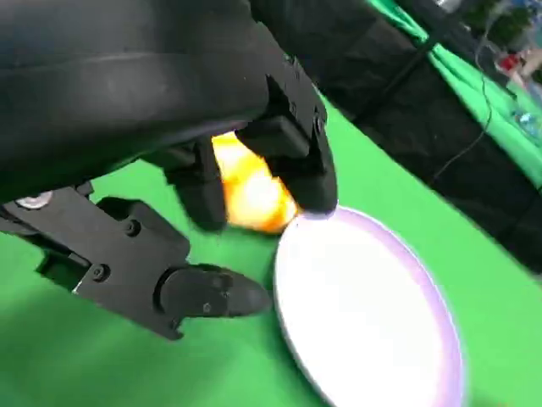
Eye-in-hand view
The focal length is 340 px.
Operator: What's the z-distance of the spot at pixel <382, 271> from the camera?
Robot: approximately 33.4 cm
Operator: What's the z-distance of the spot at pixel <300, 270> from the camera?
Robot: approximately 28.2 cm
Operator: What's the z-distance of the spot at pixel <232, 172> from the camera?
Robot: approximately 25.6 cm
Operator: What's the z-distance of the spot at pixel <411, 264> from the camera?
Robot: approximately 35.2 cm
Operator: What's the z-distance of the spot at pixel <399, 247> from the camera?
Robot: approximately 35.7 cm
